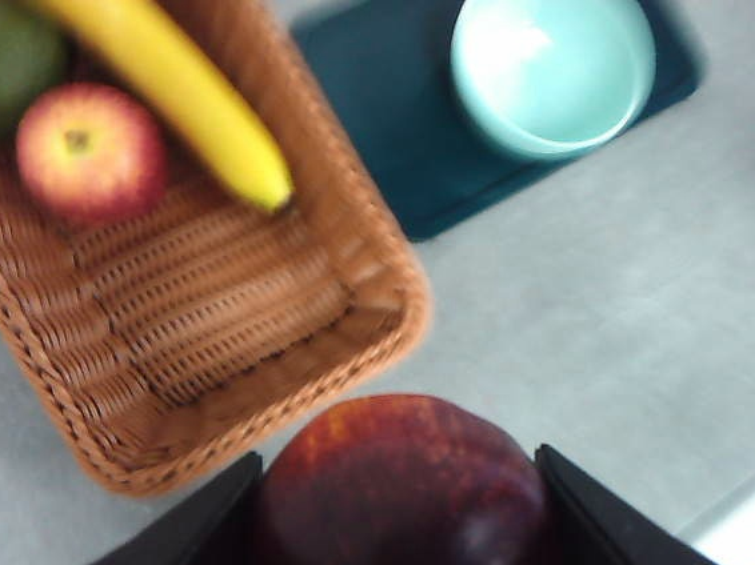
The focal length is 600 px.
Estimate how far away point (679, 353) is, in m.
0.427
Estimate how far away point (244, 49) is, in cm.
35.0
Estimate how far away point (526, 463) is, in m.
0.101
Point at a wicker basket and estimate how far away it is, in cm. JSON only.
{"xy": [207, 335], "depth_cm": 36.5}
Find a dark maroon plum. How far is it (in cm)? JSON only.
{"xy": [399, 512], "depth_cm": 8.7}
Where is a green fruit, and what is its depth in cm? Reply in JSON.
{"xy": [6, 60], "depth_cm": 31.2}
